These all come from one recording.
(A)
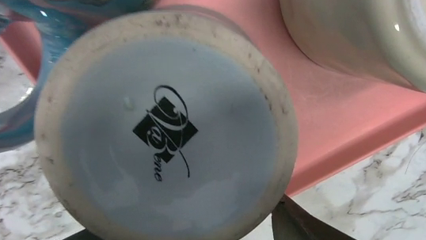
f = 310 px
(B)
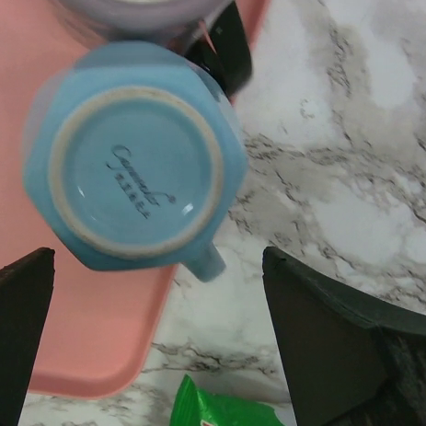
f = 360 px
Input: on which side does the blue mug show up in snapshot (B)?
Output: Left.
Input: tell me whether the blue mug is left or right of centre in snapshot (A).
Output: Left.
